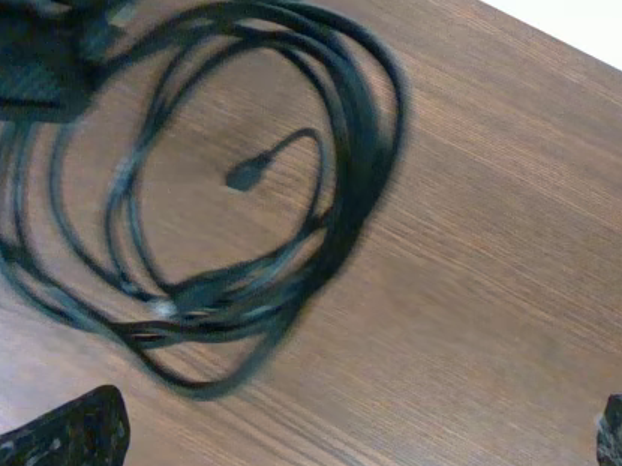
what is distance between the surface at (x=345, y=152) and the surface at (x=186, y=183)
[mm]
approx 128 millimetres
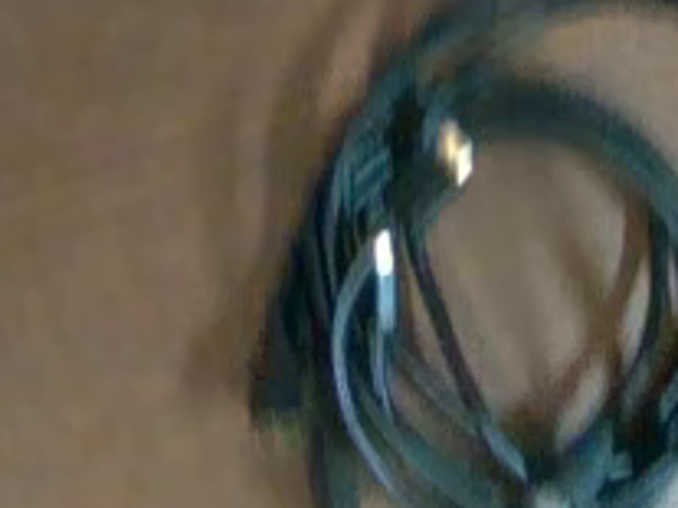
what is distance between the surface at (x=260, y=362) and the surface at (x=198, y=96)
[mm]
approx 83 millimetres
